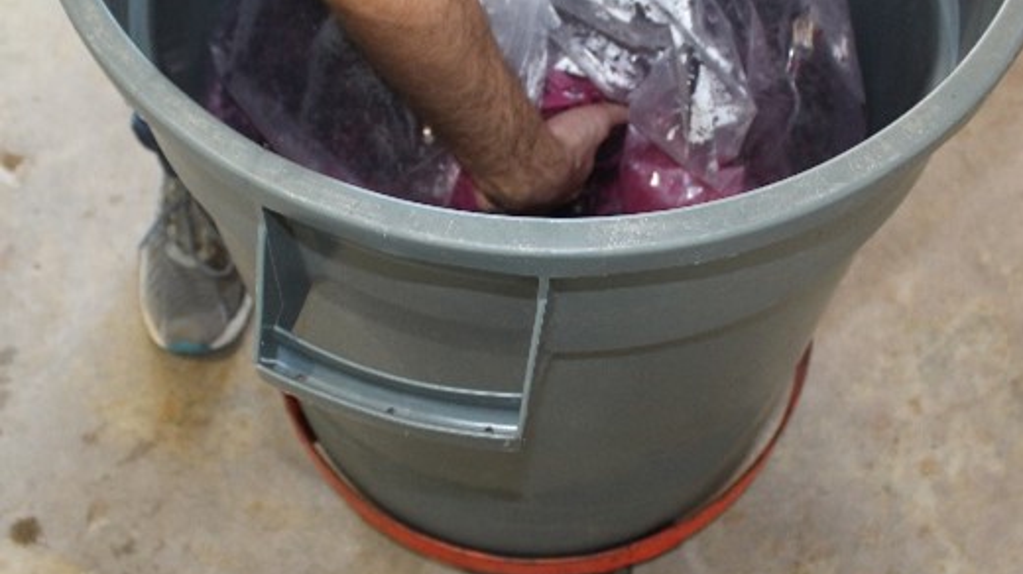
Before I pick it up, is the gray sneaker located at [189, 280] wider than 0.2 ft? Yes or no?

Yes

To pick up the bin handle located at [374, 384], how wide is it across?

0.5 ft

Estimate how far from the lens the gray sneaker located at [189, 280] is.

6.4 ft

